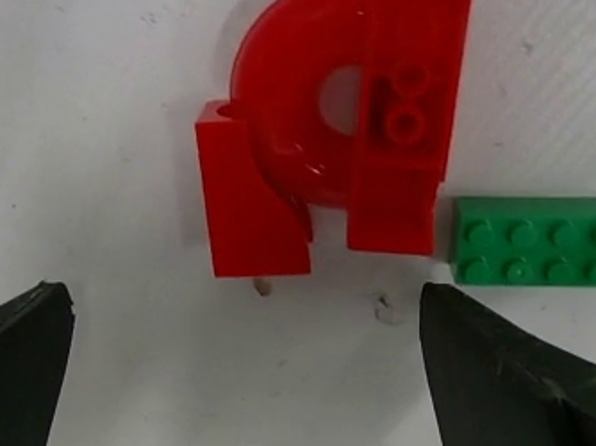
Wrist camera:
- If the red arched lego @ 336,131 and the green flat brick @ 539,241 exchange spots in this image, where does the red arched lego @ 336,131 sit relative to the green flat brick @ 539,241, left or right?
[a] right
[b] left
- [a] right
- Should someone who says the green flat brick @ 539,241 appears right of the gripper in the wrist camera view be corrected?
[a] yes
[b] no
- [b] no
- With image rows numbered from the top starting at zero, is the row number of the red arched lego @ 336,131 larger than that of the green flat brick @ 539,241?
[a] no
[b] yes
- [a] no
